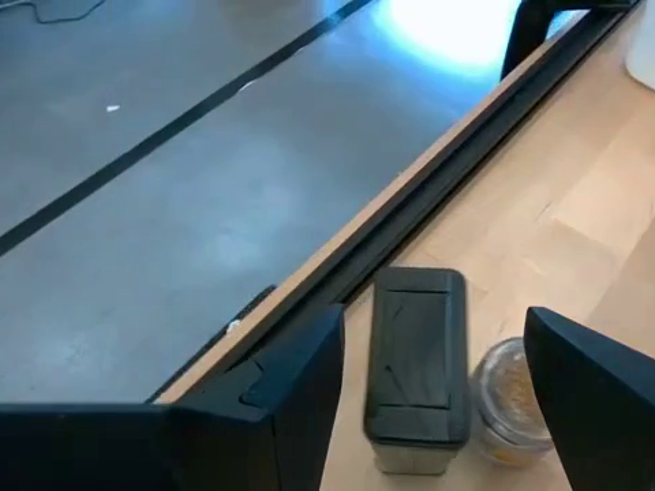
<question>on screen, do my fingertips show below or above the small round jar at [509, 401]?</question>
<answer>Above</answer>
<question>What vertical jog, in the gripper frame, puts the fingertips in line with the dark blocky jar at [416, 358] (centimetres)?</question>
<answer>2.2 centimetres down</answer>
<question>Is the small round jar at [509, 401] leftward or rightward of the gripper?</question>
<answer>Right</answer>
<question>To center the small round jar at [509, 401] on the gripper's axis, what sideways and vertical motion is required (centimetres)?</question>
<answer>3.5 centimetres right / 5.0 centimetres down</answer>
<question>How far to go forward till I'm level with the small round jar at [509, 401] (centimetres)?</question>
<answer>3.5 centimetres</answer>
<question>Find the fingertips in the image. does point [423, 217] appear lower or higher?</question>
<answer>Higher</answer>
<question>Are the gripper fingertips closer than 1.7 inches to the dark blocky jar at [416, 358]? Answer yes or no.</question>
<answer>Yes</answer>
